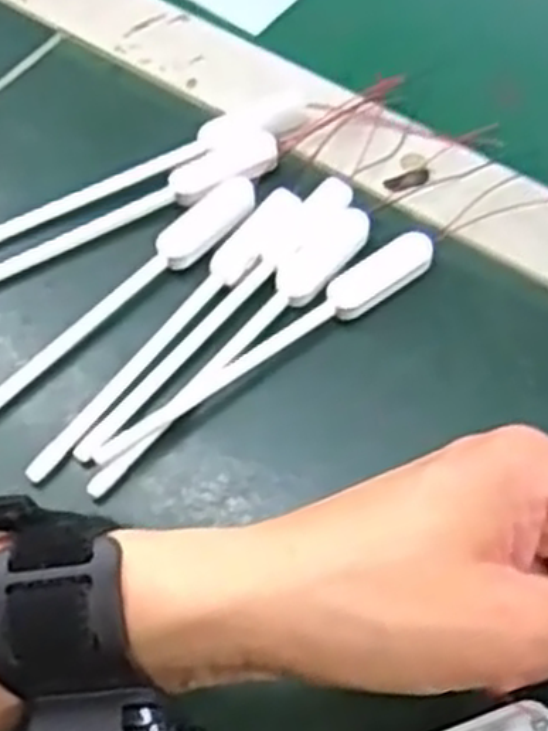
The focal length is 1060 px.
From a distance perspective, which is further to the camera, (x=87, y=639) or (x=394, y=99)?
(x=394, y=99)

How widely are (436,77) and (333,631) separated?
27.9 cm

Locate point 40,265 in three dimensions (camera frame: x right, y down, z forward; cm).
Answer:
(-9.0, -3.8, 41.9)

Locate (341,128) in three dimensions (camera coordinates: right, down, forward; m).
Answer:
(0.028, -0.096, 0.438)

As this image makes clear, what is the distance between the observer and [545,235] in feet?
1.32

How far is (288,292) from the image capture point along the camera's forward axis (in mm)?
393

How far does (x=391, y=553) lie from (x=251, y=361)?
0.489 ft

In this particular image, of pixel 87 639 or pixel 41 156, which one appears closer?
pixel 87 639

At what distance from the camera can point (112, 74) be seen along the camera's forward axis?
0.48 meters

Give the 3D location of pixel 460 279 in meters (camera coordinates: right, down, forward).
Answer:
(0.070, -0.032, 0.396)

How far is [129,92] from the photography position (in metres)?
0.47

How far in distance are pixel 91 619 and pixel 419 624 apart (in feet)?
0.26

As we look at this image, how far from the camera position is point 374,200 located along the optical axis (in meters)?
0.42

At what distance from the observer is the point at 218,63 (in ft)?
1.55

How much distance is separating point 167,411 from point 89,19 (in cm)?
21.3

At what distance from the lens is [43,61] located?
1.588 feet

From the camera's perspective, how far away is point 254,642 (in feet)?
0.81

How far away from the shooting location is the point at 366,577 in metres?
0.24

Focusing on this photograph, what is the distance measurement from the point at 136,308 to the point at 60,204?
0.06 meters
